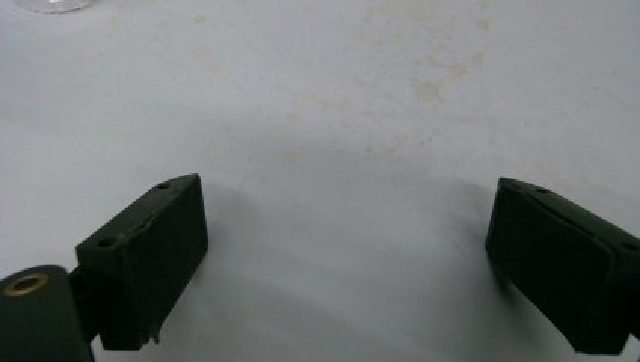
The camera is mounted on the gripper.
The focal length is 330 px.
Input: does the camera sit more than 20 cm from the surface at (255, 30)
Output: No.
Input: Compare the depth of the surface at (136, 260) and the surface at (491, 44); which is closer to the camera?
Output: The surface at (136, 260).
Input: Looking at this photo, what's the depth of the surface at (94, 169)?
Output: About 11.1 cm.
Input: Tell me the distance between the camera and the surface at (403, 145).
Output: About 11.7 cm.
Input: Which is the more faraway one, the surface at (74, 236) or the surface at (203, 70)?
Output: The surface at (203, 70).
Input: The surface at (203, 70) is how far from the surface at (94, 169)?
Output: About 5.4 cm.
